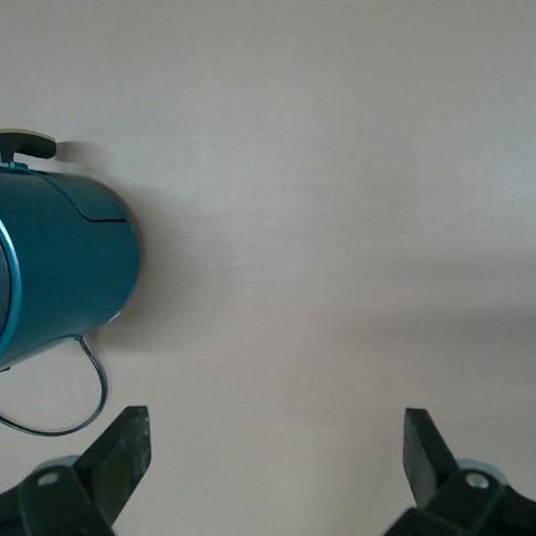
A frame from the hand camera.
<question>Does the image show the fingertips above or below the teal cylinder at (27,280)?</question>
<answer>Below.</answer>
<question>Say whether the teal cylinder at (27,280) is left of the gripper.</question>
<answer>Yes.</answer>
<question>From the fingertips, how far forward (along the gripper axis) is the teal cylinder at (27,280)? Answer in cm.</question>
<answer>22.7 cm.</answer>
